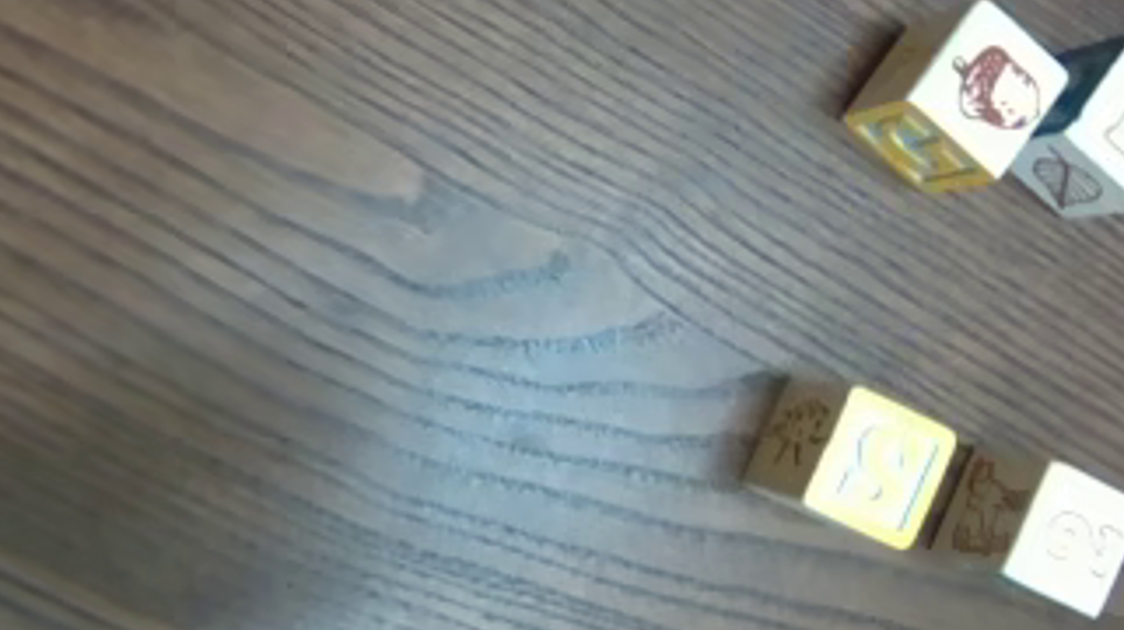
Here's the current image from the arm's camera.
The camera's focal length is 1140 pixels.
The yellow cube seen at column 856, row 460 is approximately 1.2 inches in width.
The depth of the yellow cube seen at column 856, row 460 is 10.3 inches.
